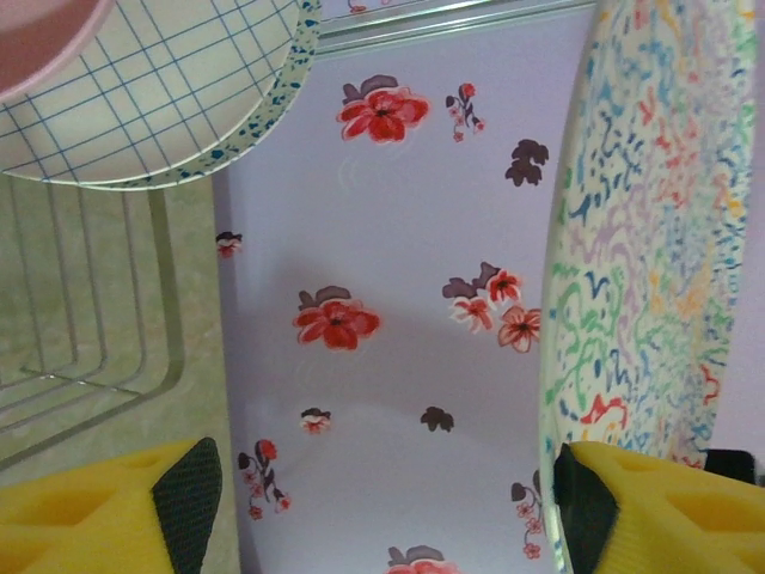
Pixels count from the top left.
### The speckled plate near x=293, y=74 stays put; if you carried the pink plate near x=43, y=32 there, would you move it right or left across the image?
right

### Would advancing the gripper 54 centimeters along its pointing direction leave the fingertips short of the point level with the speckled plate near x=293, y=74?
no

